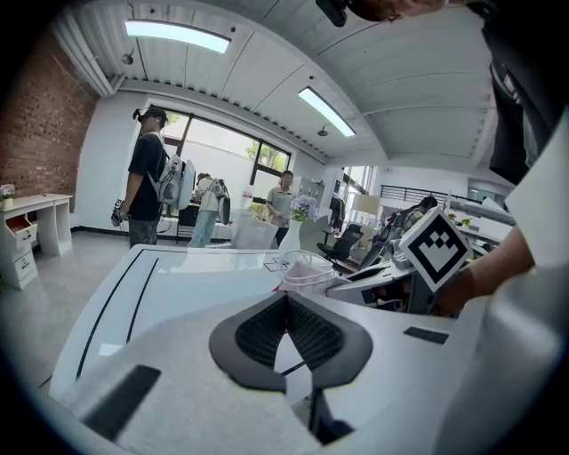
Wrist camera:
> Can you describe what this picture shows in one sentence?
A fisheye view from a gripper with black jaws looks over a white table in a bright room, where several people stand near the windows and an arm reaches in from the right beside a black-and-white square marker.
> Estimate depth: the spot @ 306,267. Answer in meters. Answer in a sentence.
The depth is 0.23 m.
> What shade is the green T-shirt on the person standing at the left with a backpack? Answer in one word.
Black
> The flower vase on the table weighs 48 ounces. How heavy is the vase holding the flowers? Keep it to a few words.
48 ounces
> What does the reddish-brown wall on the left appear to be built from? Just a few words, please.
Exposed bricks
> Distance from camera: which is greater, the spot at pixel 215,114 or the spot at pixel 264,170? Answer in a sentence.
I think the spot at pixel 264,170.
